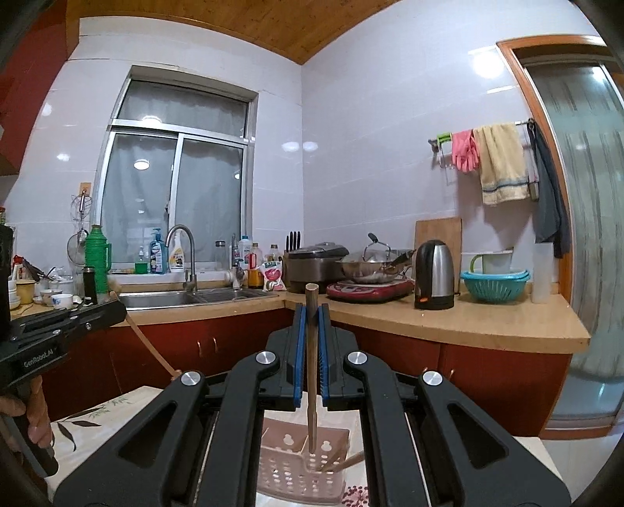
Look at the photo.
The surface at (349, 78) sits 149 centimetres from the camera.
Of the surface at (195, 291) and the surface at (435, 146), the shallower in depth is the surface at (435, 146).
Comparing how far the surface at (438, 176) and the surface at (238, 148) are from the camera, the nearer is the surface at (438, 176).
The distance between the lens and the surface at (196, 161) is 152 centimetres.
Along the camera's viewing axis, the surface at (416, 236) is 115 centimetres out.
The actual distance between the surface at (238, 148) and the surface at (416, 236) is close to 146 centimetres.
